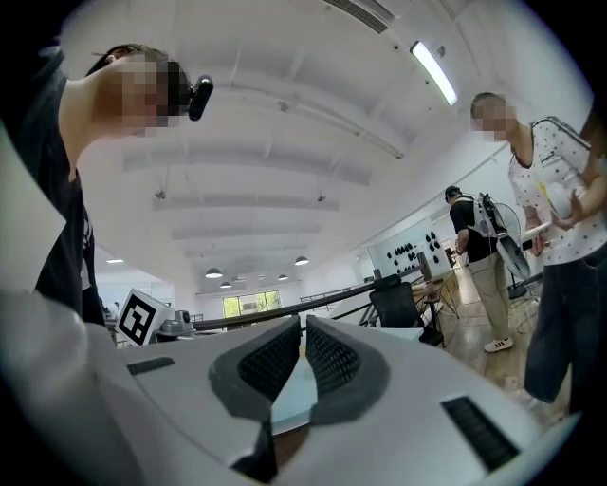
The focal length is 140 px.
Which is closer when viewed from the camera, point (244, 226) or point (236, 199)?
point (236, 199)

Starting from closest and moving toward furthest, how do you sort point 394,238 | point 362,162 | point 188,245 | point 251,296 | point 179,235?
point 362,162
point 179,235
point 188,245
point 394,238
point 251,296

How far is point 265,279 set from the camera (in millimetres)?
6253

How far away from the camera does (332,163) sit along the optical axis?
2.927m

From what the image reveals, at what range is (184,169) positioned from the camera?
2075 mm

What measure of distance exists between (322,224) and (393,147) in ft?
11.484

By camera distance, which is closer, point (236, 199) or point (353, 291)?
point (353, 291)

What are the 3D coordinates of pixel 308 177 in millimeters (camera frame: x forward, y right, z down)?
(3228, 141, -1646)

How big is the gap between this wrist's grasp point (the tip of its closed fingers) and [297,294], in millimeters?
6271

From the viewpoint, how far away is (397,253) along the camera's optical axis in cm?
473.0

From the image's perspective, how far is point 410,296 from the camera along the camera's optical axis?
1.321 meters

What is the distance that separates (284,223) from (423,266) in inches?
159.47

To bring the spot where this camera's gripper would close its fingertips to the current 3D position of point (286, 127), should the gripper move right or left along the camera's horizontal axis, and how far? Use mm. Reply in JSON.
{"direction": "left", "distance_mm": 257}

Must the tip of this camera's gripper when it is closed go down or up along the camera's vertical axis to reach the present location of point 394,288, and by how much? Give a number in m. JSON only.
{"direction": "down", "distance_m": 0.447}

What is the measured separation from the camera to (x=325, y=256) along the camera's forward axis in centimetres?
552.9

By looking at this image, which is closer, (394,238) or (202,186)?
(202,186)

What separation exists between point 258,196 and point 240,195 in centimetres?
44.8

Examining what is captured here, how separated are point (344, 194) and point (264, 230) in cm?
285.8

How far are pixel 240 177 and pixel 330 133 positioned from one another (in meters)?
2.009

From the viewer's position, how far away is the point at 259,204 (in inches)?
140.66

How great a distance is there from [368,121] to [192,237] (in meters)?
5.149

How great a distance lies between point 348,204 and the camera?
4.400 m

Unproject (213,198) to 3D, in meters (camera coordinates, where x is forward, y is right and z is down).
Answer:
(3.110, -2.192, -1.158)

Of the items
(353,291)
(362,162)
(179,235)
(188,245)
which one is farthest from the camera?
(188,245)

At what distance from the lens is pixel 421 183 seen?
235.7cm

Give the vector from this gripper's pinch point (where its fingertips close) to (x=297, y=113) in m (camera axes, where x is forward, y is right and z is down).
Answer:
(1.496, -0.070, -1.930)

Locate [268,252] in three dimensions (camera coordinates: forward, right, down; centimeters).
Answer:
(590.4, -142.4, 26.3)
